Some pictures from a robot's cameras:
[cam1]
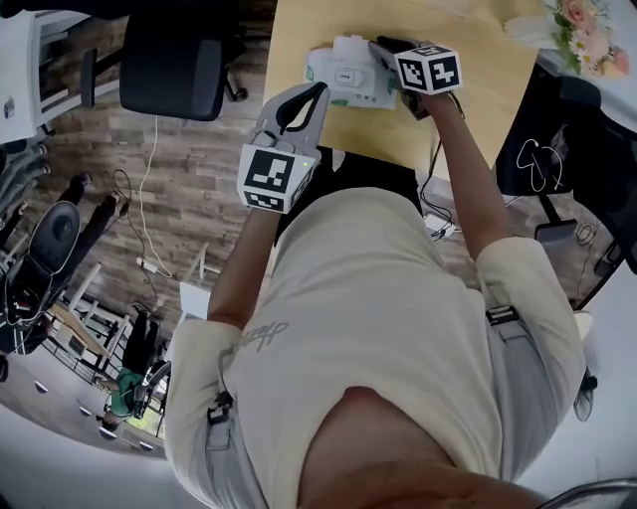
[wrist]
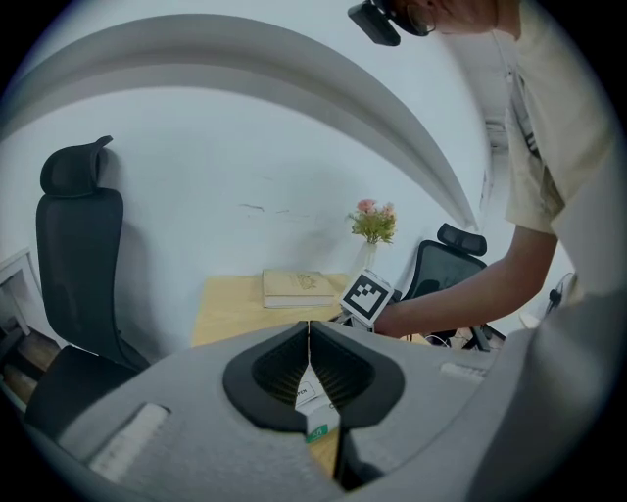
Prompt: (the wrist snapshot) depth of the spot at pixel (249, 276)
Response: around 0.523 m

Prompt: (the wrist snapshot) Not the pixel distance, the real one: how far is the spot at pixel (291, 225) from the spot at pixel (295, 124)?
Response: around 0.354 m

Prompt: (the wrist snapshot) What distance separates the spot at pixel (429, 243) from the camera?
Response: around 0.929 m

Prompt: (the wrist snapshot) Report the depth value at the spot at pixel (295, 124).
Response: around 0.401 m

